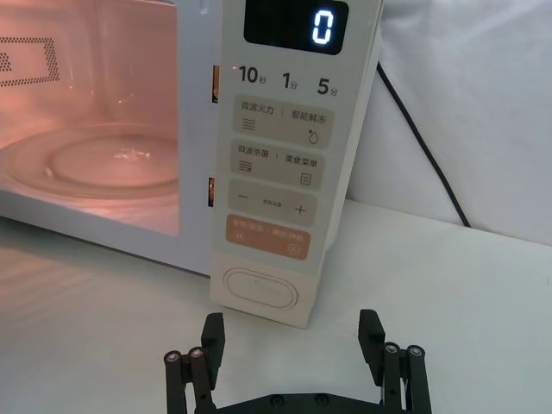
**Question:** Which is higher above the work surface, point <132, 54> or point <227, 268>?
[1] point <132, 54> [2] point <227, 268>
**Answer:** 1

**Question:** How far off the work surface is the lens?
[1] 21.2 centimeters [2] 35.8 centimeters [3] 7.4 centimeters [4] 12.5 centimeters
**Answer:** 1

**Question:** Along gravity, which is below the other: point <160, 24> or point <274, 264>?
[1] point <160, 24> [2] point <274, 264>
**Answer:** 2

